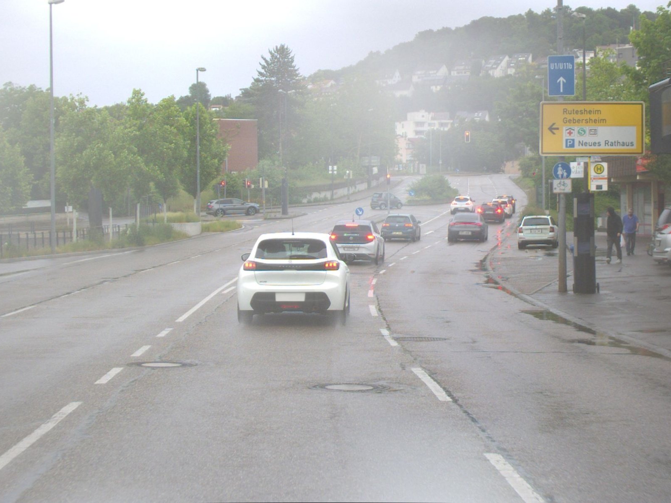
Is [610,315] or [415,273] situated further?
[415,273]

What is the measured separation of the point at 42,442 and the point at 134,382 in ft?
12.5

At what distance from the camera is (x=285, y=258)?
70.9 ft

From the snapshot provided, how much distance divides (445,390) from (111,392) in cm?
316

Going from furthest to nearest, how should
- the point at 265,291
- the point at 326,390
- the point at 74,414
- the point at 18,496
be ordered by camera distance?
1. the point at 265,291
2. the point at 326,390
3. the point at 74,414
4. the point at 18,496

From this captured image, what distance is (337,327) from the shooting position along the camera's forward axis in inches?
845

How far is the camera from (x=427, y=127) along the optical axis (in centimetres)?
3235

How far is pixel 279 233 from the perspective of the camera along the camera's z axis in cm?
2263

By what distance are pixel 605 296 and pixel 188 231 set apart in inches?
1901

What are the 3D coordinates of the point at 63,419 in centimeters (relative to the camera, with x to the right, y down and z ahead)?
(-217, 134, 1144)

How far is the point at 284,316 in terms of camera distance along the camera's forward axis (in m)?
21.5

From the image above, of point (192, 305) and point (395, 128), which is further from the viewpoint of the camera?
point (395, 128)

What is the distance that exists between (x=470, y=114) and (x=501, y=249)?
3087 millimetres

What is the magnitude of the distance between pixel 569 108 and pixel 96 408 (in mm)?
21434

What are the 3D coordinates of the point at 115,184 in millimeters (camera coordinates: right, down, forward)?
(-10011, -3037, 65412)

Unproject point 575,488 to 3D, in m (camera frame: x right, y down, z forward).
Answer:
(1.42, 1.40, 8.56)

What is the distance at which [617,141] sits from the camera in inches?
1252

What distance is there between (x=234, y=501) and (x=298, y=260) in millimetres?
13483

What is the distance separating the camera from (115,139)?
199 feet

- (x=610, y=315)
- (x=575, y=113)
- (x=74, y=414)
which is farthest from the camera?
(x=575, y=113)

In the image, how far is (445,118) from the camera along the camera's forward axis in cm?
3232

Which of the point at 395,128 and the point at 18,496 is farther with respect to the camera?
the point at 395,128

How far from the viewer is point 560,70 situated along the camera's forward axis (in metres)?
32.0
